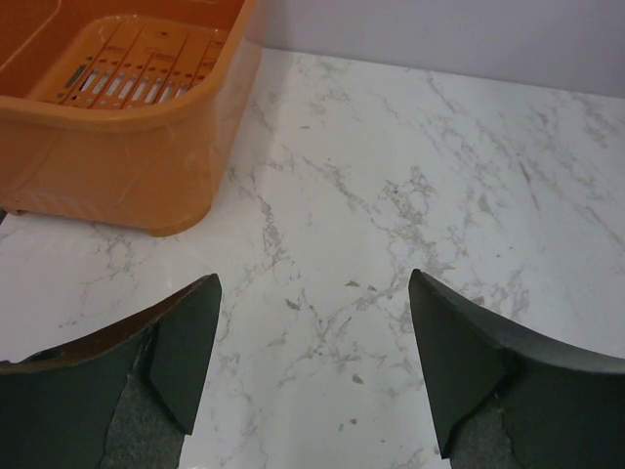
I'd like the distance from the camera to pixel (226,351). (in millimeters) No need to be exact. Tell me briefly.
The depth of pixel (226,351) is 329 mm.

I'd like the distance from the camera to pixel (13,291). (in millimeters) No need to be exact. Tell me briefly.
The depth of pixel (13,291) is 333 mm.

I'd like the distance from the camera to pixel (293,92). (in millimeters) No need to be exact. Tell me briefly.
The depth of pixel (293,92) is 535 mm.

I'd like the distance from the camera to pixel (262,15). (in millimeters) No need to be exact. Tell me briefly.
The depth of pixel (262,15) is 442 mm.

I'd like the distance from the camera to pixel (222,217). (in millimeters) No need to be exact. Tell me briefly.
The depth of pixel (222,217) is 405 mm.

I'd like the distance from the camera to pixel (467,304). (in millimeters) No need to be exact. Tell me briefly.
The depth of pixel (467,304) is 110 mm.

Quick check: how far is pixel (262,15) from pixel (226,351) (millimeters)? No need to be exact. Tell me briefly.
A string stretched from pixel (262,15) to pixel (226,351) would measure 374 mm.

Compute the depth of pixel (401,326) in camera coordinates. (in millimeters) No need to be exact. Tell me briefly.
In this image, the depth of pixel (401,326) is roughly 362 mm.

